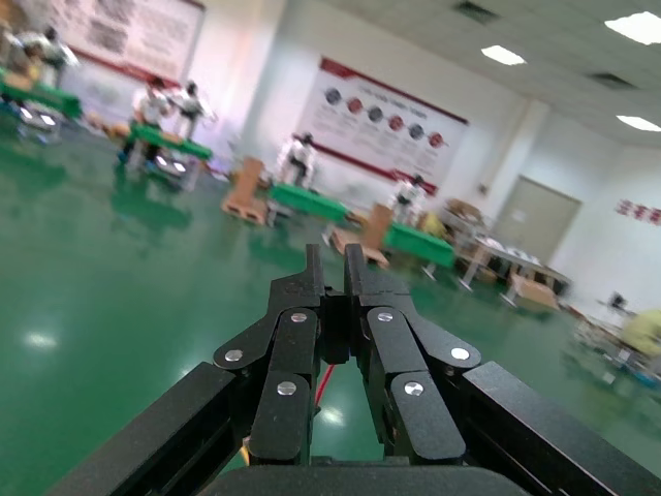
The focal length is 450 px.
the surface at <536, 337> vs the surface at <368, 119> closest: The surface at <536, 337>.
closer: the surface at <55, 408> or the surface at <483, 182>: The surface at <55, 408>.
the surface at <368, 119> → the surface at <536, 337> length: 4.89 metres.
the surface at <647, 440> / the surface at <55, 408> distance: 5.60 metres.
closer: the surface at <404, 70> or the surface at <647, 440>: The surface at <647, 440>.
